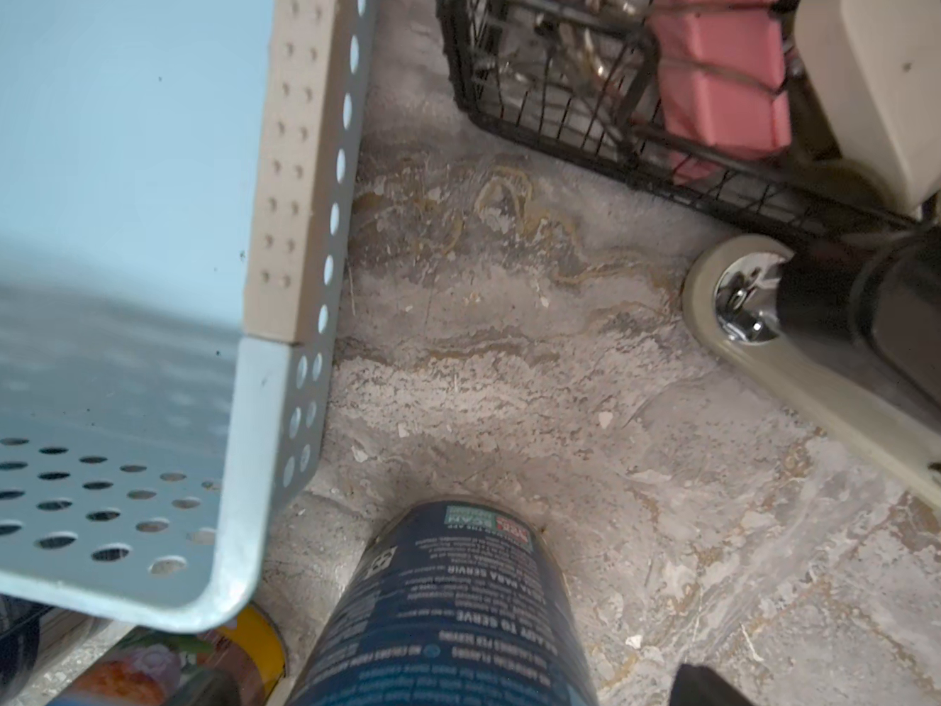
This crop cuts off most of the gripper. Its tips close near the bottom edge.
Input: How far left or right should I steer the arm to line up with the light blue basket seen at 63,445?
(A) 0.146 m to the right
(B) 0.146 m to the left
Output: (B)
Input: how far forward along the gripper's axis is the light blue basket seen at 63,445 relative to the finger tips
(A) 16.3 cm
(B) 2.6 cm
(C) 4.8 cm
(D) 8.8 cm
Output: (D)
